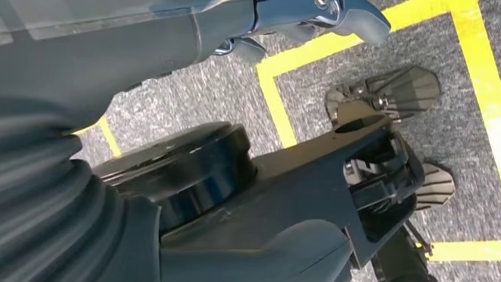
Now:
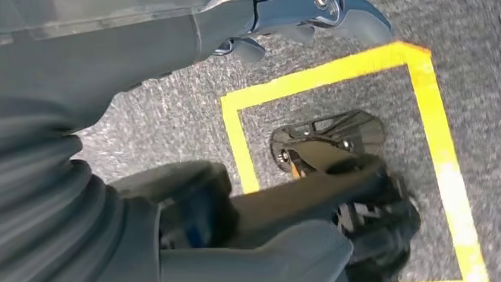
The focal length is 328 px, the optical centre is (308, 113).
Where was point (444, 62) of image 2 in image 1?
[494, 6]
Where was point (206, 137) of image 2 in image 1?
[245, 106]
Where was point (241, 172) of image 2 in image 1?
[283, 138]
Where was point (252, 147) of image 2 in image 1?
[291, 113]
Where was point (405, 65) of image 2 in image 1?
[449, 14]
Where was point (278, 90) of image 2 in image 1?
[313, 53]
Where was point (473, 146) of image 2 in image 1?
out of view
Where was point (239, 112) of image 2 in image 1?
[275, 78]
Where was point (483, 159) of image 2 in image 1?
out of view
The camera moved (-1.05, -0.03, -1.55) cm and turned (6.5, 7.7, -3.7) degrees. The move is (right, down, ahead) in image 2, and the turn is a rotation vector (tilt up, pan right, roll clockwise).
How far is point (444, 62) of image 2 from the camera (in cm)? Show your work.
In image 1: (494, 6)
Lens distortion: small
Without the rotation = (494, 6) rotated by (-6.5, -7.7, 3.7) degrees = (440, 61)
Shift in x = 440 − 444 = -4 px, too small to triangulate
Depth by eye ≈ 48.8 cm
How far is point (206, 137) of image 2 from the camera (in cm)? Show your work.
In image 1: (245, 106)
Lens distortion: small
Without the rotation = (245, 106) rotated by (-6.5, -7.7, 3.7) degrees = (197, 138)
Shift in x = 197 − 206 = -9 px, too small to triangulate
Depth by eye ≈ 63.9 cm
